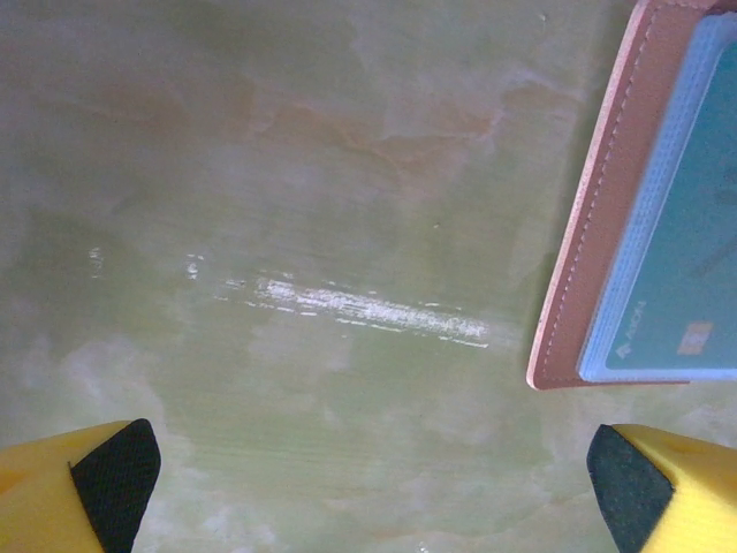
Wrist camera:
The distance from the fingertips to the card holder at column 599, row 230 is 8cm.
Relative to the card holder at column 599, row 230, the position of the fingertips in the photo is lower.
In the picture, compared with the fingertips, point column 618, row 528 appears lower.
